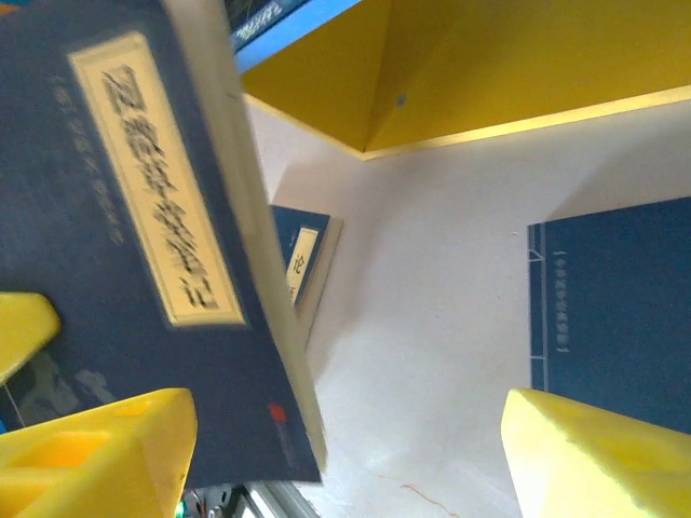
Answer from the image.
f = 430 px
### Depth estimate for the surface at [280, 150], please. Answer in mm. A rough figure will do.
462 millimetres

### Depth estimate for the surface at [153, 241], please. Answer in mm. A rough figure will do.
140 millimetres

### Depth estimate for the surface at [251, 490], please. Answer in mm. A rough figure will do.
369 millimetres

